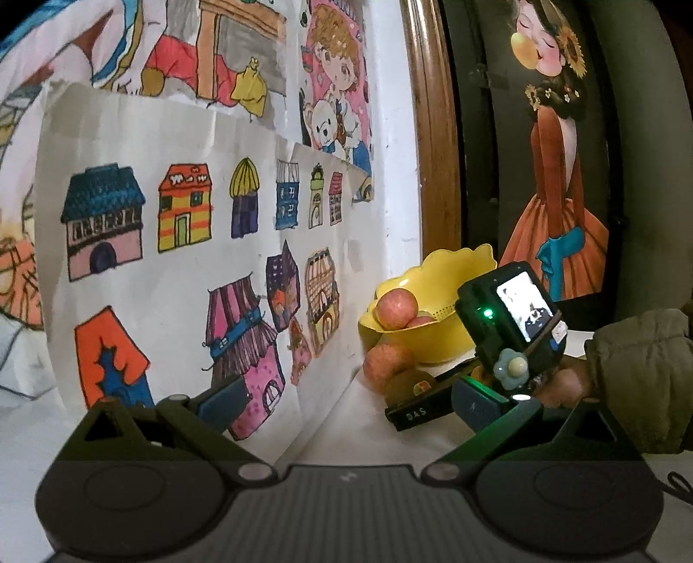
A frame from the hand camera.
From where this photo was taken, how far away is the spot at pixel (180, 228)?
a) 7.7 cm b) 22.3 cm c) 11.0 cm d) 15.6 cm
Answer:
d
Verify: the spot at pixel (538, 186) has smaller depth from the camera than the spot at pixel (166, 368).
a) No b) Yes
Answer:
a
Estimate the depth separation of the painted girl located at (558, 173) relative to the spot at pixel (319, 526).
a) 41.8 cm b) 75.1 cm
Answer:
b
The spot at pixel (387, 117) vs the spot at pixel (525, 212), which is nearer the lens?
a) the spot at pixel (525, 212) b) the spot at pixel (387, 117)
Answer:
b
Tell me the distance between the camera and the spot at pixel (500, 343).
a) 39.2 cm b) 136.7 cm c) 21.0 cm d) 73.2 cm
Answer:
c
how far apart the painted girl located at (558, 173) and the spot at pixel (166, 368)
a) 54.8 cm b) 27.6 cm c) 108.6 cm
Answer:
c
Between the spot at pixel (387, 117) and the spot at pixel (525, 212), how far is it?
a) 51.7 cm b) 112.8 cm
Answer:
a
